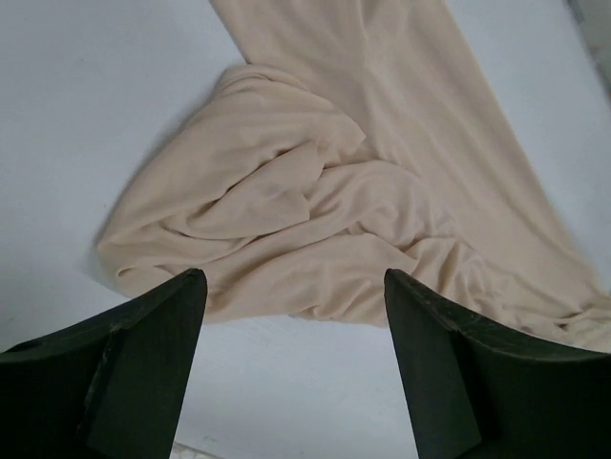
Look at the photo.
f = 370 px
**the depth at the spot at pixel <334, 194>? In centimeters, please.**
34.7 cm.

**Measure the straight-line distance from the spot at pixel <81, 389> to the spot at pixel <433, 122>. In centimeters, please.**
41.7 cm.

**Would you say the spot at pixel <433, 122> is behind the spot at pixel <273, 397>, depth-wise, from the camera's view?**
Yes.

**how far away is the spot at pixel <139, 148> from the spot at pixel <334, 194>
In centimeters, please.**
16.7 cm.

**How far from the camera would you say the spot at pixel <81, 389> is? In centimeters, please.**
6.8 cm.

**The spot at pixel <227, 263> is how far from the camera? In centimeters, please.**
31.1 cm.

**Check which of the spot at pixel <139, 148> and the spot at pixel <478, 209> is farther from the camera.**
The spot at pixel <478, 209>.

